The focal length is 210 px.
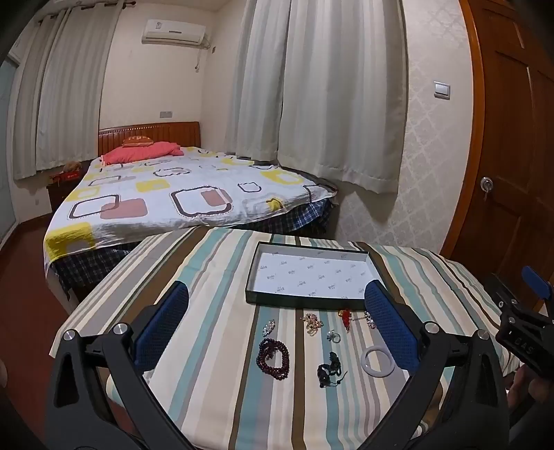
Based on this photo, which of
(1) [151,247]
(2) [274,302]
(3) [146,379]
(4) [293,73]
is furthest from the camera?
(4) [293,73]

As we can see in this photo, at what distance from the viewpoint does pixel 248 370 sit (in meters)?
0.278

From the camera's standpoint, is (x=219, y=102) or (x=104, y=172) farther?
(x=219, y=102)

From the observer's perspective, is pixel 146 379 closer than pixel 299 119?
Yes

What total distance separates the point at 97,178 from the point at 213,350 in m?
1.513

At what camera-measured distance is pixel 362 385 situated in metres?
0.252

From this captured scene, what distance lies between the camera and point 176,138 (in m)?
2.405

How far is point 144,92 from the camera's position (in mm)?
1883

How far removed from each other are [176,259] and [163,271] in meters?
0.062

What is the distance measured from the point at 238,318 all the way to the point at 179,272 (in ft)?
0.658

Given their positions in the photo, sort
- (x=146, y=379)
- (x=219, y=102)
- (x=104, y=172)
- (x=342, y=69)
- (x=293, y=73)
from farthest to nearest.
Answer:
(x=219, y=102), (x=104, y=172), (x=293, y=73), (x=342, y=69), (x=146, y=379)

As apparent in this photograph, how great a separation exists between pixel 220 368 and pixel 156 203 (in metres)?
0.701

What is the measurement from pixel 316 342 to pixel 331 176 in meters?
1.004

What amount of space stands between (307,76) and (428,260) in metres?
1.223

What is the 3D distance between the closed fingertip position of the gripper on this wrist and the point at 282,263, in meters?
0.446

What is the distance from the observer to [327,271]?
0.553 m

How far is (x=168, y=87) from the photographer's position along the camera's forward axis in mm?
2070

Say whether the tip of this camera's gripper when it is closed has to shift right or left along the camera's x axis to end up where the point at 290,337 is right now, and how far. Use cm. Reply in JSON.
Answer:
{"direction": "right", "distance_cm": 2.5}

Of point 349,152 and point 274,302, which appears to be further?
point 349,152

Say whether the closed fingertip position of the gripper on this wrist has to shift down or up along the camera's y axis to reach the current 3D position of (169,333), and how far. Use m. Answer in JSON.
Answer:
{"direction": "down", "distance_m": 0.018}

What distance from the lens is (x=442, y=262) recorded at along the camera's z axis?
62.5cm

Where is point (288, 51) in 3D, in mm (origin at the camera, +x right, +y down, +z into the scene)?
(77, -1202, 1131)

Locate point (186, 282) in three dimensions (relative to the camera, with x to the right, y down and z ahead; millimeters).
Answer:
(-209, 137, 448)

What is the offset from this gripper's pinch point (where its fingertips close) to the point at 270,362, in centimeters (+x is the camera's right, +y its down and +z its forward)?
(-1.1, 19.3, 16.7)

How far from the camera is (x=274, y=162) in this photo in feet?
5.265

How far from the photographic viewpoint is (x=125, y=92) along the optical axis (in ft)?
5.571

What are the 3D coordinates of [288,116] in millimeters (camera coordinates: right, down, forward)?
(78, -712, 1300)
